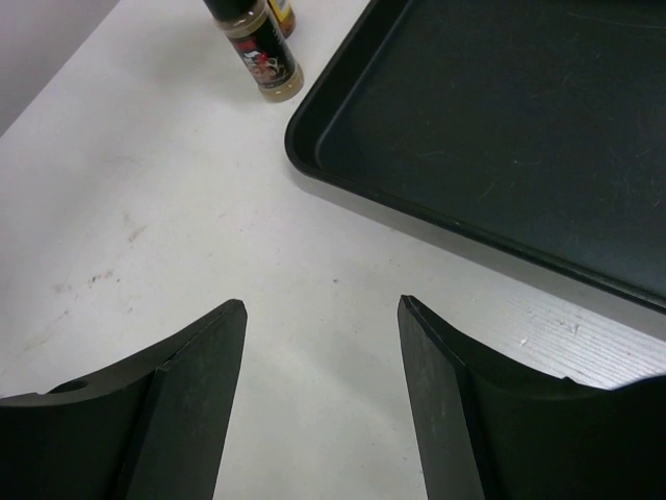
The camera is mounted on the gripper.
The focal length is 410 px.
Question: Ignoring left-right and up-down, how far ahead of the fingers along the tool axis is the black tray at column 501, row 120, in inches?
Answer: Approximately 6.3 in.

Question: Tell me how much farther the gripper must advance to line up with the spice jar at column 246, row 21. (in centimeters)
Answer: 21.9 cm.

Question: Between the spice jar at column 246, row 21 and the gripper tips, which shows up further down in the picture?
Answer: In the picture, the gripper tips appear further down.

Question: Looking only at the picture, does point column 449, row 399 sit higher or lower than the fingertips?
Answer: In the picture, point column 449, row 399 appears lower than the fingertips.

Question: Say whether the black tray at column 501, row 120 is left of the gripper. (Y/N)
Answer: N

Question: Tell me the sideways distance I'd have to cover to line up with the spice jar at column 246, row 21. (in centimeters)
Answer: About 5.4 cm left, I think.

